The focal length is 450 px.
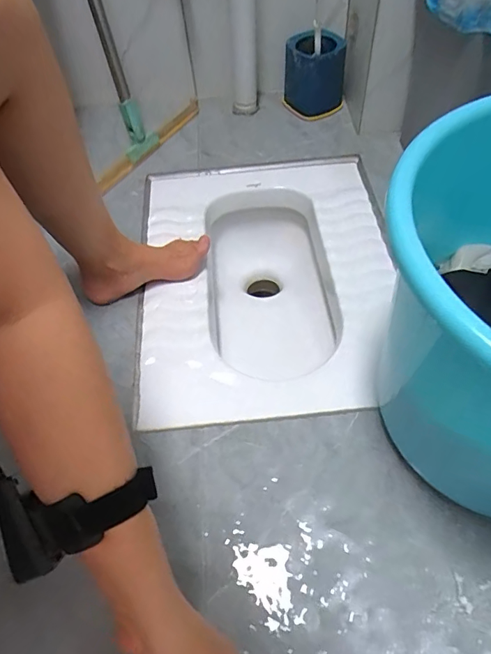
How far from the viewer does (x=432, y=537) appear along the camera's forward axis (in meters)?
0.492

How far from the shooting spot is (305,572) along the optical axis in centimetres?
48.6

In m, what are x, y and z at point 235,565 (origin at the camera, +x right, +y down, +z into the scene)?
(-0.011, 0.262, 0.501)

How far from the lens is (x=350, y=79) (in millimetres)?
1043

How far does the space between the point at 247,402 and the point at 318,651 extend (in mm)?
288

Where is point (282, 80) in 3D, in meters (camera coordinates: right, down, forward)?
(0.083, -0.552, 1.017)

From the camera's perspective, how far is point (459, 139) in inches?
17.95

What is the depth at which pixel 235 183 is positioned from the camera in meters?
0.915

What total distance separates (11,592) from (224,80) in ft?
3.294

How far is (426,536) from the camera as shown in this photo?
1.617 feet

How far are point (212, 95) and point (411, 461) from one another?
894mm

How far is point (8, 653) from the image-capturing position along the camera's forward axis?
468 millimetres

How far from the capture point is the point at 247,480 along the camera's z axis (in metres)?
0.546

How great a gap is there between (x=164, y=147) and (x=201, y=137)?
0.105 meters

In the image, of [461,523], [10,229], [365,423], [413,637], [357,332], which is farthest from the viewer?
[357,332]

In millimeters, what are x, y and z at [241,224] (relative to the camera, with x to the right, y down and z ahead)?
(-8, -212, 944)

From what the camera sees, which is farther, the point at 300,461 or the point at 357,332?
the point at 357,332

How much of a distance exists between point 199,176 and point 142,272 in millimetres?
313

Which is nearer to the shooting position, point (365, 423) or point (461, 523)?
point (461, 523)

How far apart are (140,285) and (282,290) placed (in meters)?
0.318

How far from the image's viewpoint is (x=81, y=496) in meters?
0.283

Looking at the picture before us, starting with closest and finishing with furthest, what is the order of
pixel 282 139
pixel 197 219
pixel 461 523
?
pixel 461 523, pixel 197 219, pixel 282 139

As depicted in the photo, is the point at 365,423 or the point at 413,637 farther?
the point at 365,423
